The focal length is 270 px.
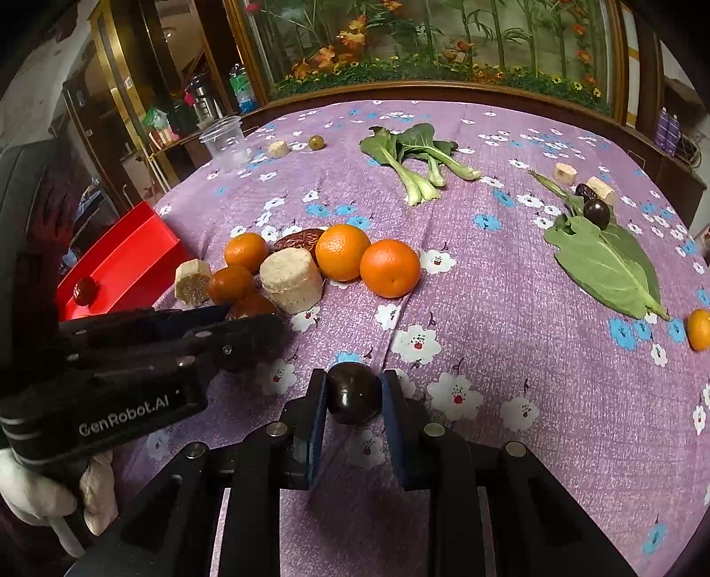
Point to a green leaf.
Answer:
(608, 266)

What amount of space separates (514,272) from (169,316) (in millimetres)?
213

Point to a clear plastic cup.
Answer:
(223, 142)

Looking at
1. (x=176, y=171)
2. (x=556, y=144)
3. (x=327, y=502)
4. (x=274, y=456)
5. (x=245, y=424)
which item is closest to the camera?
(x=274, y=456)

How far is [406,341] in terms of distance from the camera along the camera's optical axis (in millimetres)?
143

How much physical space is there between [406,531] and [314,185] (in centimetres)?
29.5

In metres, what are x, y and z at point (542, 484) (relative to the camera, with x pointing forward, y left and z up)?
(0.047, -0.051, -0.047)

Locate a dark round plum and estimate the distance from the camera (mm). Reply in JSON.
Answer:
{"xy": [353, 392], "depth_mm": 112}

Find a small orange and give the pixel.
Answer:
(700, 329)

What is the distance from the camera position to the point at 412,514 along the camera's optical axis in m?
0.089

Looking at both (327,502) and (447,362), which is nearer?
(327,502)

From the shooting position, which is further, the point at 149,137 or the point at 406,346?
the point at 149,137

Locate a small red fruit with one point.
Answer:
[84, 291]

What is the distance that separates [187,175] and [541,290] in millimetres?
2378

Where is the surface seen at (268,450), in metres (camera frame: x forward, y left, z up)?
(0.069, 0.024, -0.042)

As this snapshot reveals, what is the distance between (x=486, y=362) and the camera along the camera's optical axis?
0.126 metres

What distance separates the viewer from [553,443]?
0.298ft

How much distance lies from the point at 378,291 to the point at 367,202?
11.2cm

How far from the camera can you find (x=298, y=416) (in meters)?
0.087

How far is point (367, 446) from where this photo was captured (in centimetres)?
11.1

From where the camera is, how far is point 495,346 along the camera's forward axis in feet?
0.425

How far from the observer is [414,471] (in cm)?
6.5
